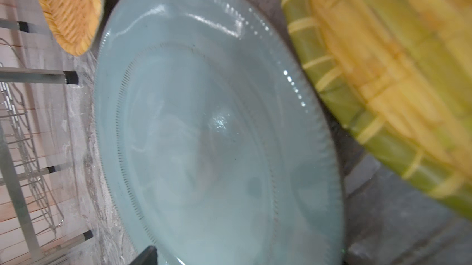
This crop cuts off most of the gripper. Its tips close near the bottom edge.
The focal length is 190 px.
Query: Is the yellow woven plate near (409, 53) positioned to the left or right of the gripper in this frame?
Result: Right.
